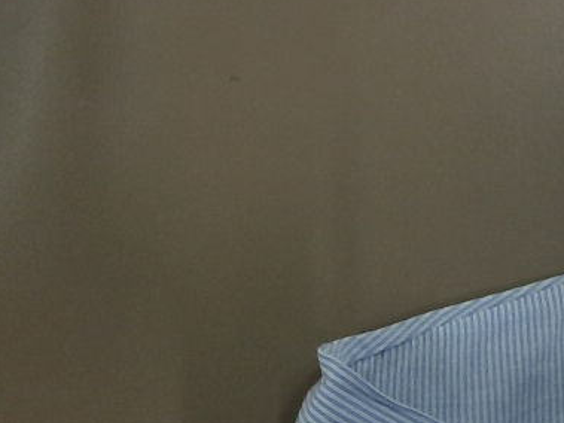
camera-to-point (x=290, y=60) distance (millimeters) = 300
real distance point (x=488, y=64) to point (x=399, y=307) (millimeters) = 114
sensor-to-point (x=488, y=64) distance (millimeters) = 292
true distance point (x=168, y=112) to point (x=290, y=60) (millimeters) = 57
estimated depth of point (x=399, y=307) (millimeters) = 261
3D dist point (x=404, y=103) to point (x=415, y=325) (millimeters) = 94
